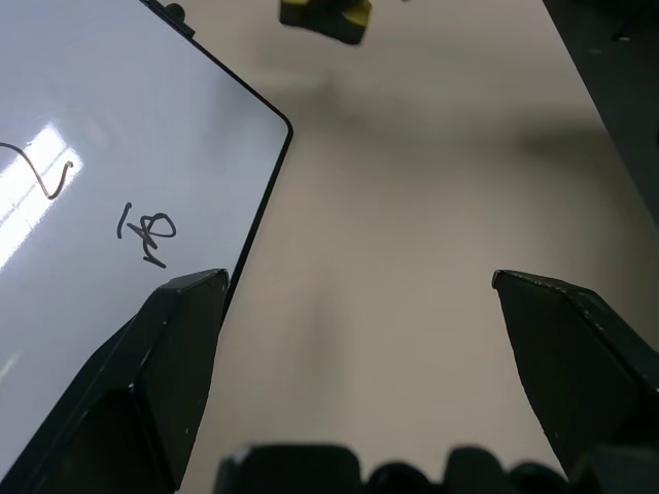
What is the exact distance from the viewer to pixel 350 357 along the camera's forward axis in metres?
0.207

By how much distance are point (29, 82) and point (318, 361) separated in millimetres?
189

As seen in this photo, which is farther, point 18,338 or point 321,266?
point 321,266

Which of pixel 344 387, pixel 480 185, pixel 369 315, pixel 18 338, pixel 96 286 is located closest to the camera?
pixel 18 338

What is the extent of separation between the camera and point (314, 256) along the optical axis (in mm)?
241

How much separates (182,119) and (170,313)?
0.197 meters

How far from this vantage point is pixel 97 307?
169 millimetres

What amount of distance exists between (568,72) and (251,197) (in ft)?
1.116

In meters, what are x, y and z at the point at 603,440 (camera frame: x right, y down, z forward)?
(0.045, 0.031, 0.065)

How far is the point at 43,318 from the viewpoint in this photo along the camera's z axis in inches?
6.09

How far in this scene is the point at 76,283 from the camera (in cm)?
16.7

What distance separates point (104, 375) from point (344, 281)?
0.585 feet

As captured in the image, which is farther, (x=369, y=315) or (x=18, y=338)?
(x=369, y=315)

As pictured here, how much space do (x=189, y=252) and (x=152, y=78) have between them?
0.108 metres

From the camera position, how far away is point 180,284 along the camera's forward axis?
0.082 m

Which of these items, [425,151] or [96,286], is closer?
[96,286]

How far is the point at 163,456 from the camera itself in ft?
0.213

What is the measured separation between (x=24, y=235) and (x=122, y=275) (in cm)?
4.0

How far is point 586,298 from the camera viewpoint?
7.3 cm

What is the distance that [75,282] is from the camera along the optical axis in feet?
0.547

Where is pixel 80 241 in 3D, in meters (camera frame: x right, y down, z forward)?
(-0.107, -0.004, 0.174)

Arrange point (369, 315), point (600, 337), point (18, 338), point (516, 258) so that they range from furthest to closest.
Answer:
point (516, 258), point (369, 315), point (18, 338), point (600, 337)

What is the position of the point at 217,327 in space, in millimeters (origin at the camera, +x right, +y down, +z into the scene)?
(-27, 19, 99)
